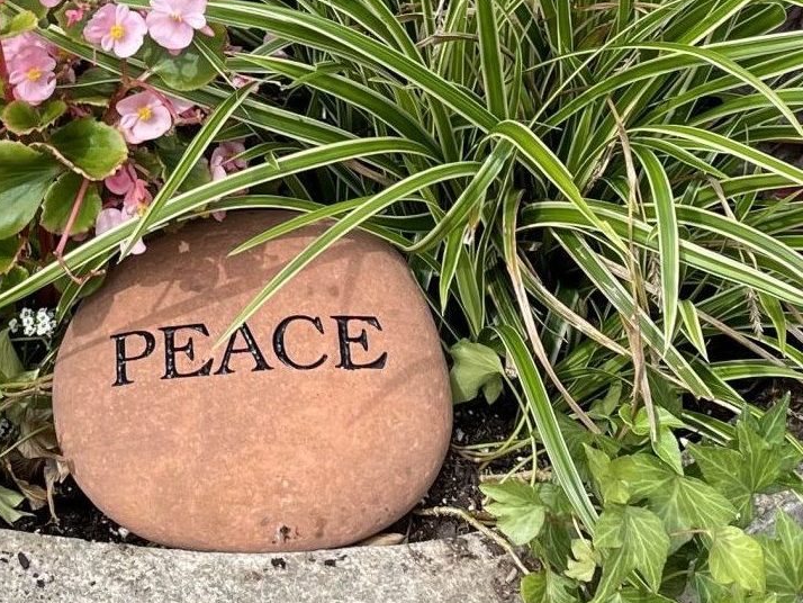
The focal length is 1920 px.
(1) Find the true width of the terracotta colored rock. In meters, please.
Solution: Probably around 0.168 meters.
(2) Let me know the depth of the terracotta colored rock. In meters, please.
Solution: About 0.946 meters.
